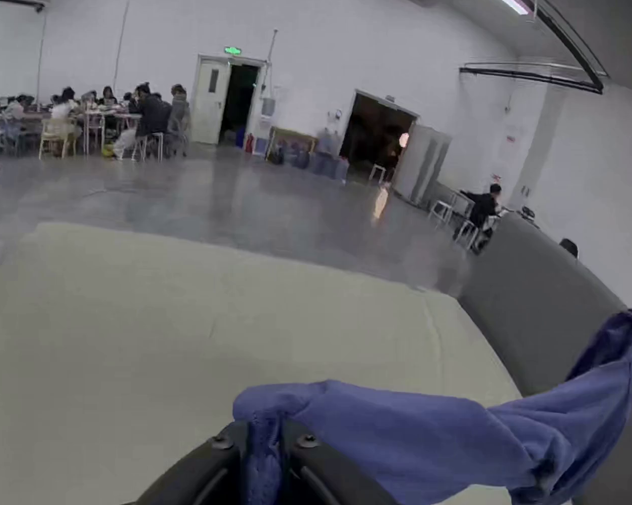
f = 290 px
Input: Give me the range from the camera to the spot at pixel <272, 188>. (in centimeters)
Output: 410.4 centimeters
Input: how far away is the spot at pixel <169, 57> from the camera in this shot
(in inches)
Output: 191.8 inches
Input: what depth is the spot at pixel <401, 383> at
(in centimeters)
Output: 72.0 centimeters
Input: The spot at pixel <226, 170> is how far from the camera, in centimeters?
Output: 436.5 centimeters
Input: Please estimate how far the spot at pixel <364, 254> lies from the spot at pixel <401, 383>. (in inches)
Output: 88.8 inches
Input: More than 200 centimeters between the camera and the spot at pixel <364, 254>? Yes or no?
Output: yes
